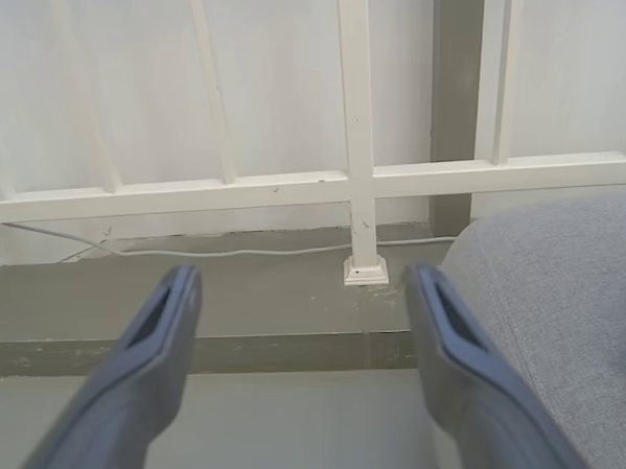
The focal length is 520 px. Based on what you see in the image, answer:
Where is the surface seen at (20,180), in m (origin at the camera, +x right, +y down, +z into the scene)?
(-0.605, -0.112, 1.024)

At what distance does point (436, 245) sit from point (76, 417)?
2.846 ft

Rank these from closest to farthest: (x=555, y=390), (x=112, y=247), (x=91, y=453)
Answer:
(x=91, y=453) < (x=555, y=390) < (x=112, y=247)

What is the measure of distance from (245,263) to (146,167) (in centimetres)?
31.0

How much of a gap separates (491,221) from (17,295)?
81.6cm

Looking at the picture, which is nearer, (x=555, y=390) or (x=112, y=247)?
(x=555, y=390)

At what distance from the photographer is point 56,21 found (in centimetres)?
66.1

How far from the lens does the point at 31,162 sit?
101.7cm

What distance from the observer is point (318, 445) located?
2.107 ft

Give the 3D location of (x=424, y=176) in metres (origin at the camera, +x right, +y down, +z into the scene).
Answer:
(0.159, -0.083, 0.744)

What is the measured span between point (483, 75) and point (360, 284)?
0.40 metres

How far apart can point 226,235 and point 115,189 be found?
0.26m

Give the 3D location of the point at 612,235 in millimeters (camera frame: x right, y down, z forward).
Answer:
(222, 1, 391)

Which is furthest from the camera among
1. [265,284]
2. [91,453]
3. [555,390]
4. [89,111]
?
[265,284]

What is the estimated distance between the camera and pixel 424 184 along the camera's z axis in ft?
2.46

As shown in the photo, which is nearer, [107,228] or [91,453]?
[91,453]

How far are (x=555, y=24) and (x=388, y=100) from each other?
0.29 metres

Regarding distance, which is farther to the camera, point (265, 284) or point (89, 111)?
point (265, 284)

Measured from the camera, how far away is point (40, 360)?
2.547 feet

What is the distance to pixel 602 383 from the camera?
286 mm

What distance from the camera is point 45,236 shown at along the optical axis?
0.99 metres

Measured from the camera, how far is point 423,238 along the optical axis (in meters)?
0.94

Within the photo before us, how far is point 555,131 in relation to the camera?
90.8 cm
